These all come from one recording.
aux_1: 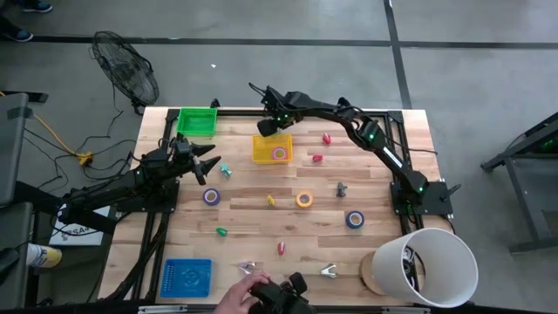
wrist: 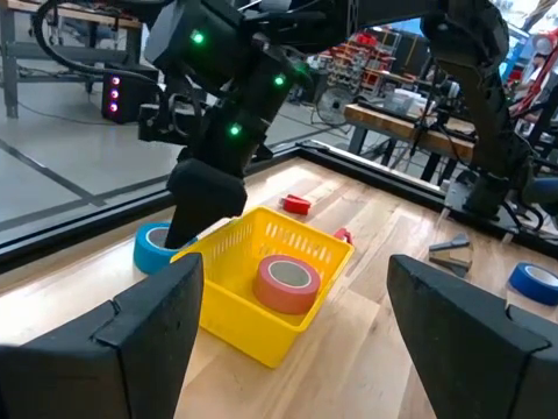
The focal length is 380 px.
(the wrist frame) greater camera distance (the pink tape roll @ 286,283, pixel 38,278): The pink tape roll @ 286,283.
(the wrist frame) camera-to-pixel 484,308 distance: 7.4 centimetres.
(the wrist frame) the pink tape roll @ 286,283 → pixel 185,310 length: 27.6 centimetres.
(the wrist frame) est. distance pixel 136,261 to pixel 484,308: 31.5 centimetres.
